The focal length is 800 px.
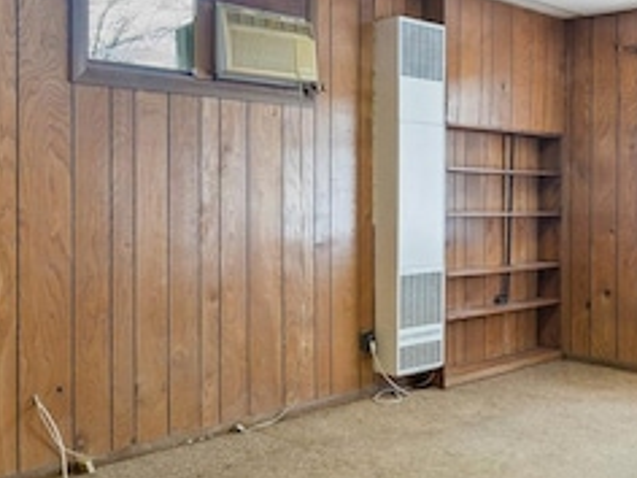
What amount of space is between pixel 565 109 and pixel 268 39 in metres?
2.51

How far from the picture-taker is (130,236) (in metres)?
3.77

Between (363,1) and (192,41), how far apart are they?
3.97ft

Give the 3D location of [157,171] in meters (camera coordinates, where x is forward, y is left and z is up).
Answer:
(3.83, 0.71, 0.32)

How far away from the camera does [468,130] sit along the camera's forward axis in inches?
203

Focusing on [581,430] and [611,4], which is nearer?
[581,430]

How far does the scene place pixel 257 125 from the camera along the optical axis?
13.6 ft

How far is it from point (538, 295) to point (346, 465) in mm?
2654

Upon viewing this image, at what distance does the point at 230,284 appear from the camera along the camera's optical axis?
161 inches

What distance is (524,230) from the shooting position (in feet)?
18.3

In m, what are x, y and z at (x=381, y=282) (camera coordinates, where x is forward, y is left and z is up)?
(4.64, -0.39, -0.24)

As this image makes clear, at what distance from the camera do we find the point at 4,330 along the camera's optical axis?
346 cm

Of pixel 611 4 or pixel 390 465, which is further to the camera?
pixel 611 4

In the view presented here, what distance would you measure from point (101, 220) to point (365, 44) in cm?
185

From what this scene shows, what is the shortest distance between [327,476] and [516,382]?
6.37ft

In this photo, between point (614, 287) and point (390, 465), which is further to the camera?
point (614, 287)

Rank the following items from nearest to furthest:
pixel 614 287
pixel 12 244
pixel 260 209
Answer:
pixel 12 244, pixel 260 209, pixel 614 287

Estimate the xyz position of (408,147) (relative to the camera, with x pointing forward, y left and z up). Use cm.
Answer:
(456, -54, 53)

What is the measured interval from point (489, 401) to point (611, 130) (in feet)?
6.90

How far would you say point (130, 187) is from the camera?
3.75 meters

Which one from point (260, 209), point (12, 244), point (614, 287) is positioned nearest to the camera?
point (12, 244)

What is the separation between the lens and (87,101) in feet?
11.8

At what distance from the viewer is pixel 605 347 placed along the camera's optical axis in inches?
210
